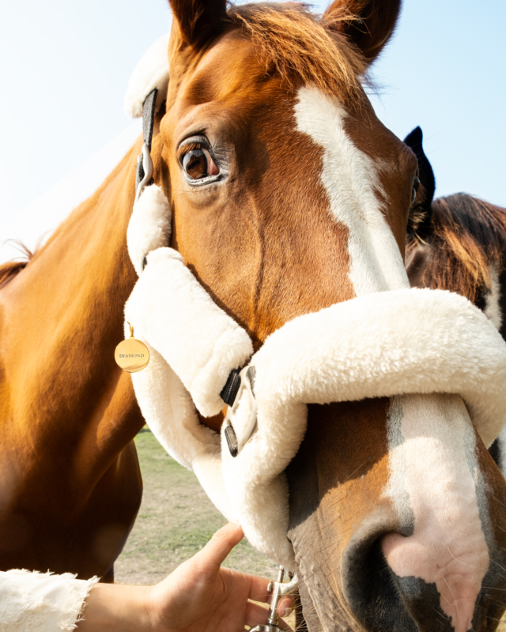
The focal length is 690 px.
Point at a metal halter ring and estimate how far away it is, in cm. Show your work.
Pixel: (232, 415)
Edge pixels: (234, 456), (249, 366)
Apparent span = √((249 - 234)² + (456 - 366)²) = 91 px
True span ≈ 7.4 cm
Distance = focal length · true span / apparent span = 690 · 7.4 / 91 = 56.1 cm
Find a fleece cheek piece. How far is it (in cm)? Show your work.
Pixel: (186, 329)
Edge pixels: (142, 194), (224, 404)
Apparent span = √((224 - 142)² + (404 - 194)²) = 225 px
True span ≈ 19.5 cm
Distance = focal length · true span / apparent span = 690 · 19.5 / 225 = 59.8 cm
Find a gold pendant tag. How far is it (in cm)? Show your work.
Pixel: (131, 354)
Edge pixels: (128, 323), (134, 372)
Apparent span = √((134 - 128)² + (372 - 323)²) = 49 px
True span ≈ 4.9 cm
Distance = focal length · true span / apparent span = 690 · 4.9 / 49 = 69.0 cm
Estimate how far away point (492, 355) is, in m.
0.496
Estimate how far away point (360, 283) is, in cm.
53.2
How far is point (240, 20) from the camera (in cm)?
70.3
